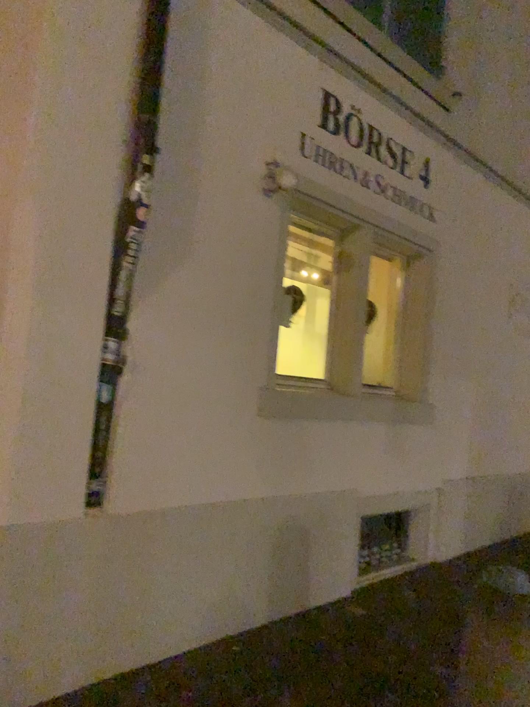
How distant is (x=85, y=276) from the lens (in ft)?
8.70

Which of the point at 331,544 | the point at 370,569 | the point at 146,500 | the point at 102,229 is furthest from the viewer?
the point at 370,569

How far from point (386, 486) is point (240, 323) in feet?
6.56

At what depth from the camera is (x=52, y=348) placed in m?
2.53

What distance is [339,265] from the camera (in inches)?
169

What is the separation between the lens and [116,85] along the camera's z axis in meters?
2.74

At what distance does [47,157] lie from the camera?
2.50 metres

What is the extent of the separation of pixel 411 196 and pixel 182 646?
3.56 meters

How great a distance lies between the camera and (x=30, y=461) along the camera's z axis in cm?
247

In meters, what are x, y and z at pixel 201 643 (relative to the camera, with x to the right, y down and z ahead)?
(-0.34, 1.62, 3.20)

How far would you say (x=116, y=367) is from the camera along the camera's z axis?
2.78 m

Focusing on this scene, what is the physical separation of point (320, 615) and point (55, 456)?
2049mm

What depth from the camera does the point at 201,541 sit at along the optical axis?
3.16m

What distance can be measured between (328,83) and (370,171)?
69cm

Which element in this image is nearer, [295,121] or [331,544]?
[295,121]

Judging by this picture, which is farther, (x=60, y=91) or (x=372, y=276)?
(x=372, y=276)

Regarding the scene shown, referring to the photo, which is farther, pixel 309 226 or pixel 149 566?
pixel 309 226

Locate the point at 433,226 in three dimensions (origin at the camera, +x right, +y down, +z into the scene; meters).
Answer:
(1.43, -1.00, 4.95)

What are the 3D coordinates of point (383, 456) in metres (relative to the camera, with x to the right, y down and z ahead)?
(0.91, 0.84, 4.47)

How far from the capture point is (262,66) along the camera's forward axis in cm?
345

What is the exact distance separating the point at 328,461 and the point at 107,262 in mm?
2052

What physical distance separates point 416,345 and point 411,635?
221 cm

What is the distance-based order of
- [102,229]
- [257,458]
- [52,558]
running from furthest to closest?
1. [257,458]
2. [102,229]
3. [52,558]
